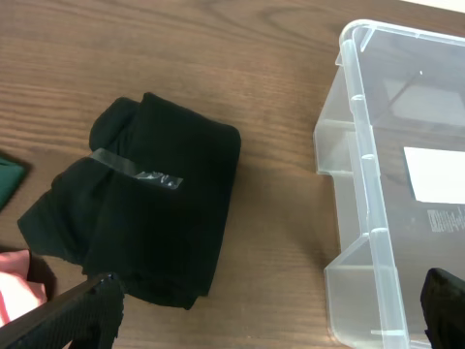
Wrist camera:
Input: Say whether the black folded cloth at (148, 208) is less than 30 cm from the pincer tips.
[a] Yes [b] No
Output: [a] Yes
